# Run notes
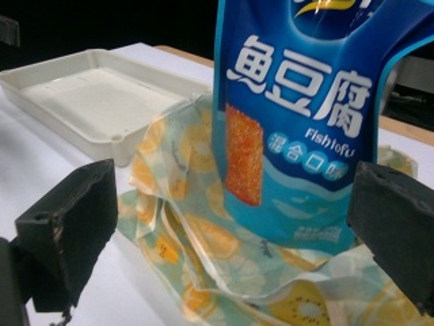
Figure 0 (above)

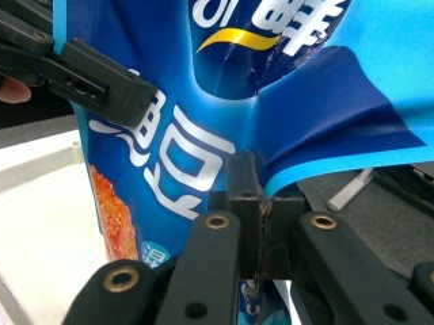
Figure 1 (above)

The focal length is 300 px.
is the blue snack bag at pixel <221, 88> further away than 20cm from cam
no
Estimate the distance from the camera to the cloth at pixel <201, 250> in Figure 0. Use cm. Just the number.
21.2
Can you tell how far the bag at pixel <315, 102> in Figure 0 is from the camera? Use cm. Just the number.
20.3
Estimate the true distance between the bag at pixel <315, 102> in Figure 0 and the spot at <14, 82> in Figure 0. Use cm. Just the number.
51.2
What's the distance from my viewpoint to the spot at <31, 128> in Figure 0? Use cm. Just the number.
41.2
